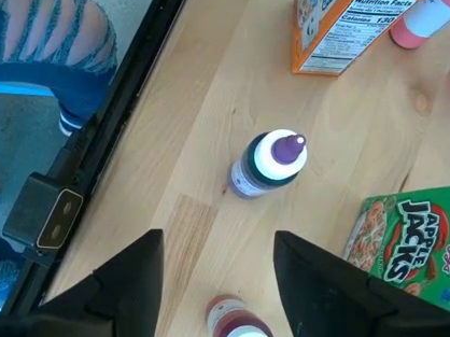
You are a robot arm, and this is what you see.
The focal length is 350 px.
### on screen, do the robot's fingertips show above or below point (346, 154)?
Below.

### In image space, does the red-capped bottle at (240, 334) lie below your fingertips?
Yes.

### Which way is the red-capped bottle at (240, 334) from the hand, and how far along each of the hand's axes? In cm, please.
Right 1.6 cm; down 8.3 cm; forward 5.0 cm.

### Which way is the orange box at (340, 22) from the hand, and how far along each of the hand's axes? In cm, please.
Right 8.7 cm; up 7.6 cm; forward 15.5 cm.

